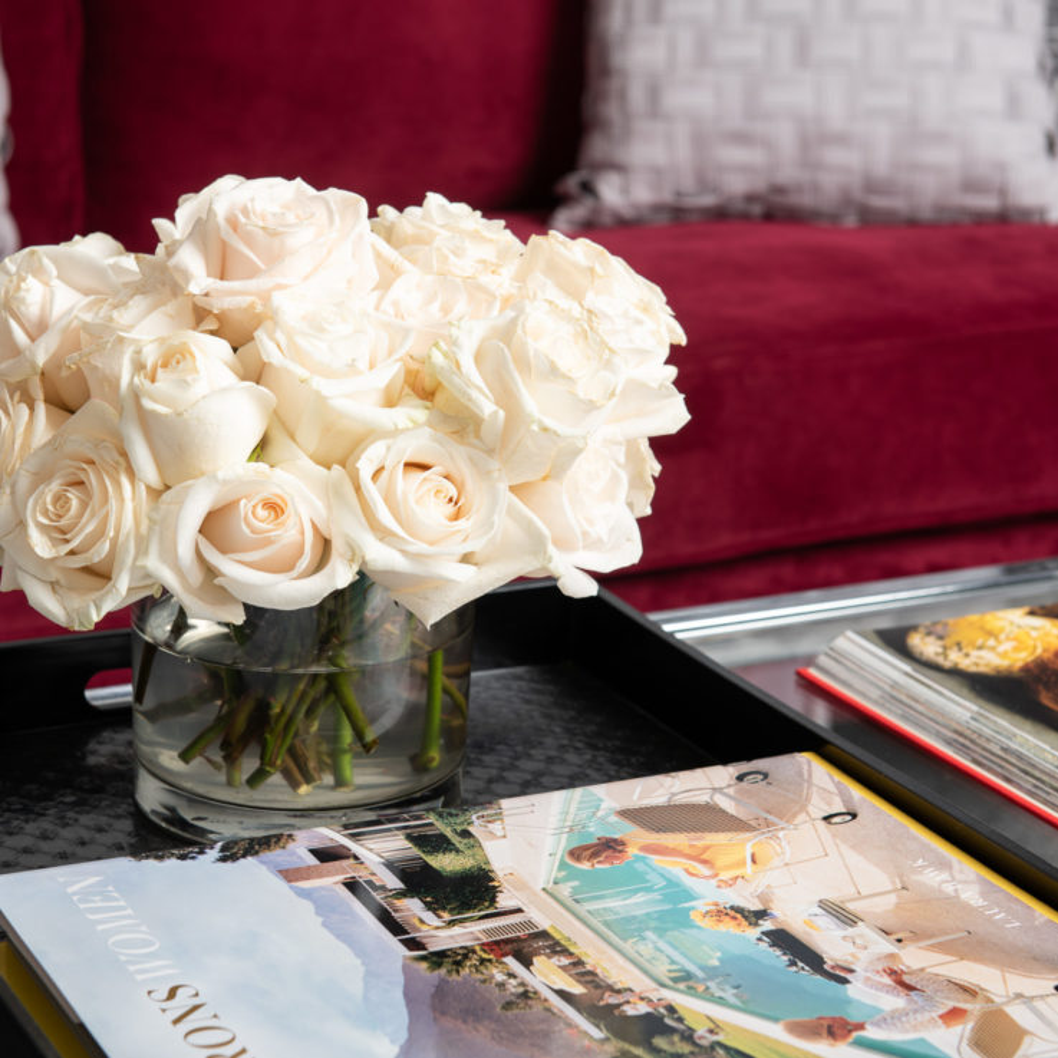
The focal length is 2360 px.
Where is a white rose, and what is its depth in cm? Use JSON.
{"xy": [544, 388], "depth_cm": 97.0}
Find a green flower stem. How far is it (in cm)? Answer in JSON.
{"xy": [431, 715], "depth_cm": 107.2}
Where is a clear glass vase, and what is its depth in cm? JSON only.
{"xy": [296, 712], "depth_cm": 102.8}
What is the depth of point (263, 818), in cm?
104.6
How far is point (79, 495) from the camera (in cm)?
97.1
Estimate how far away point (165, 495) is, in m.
0.958
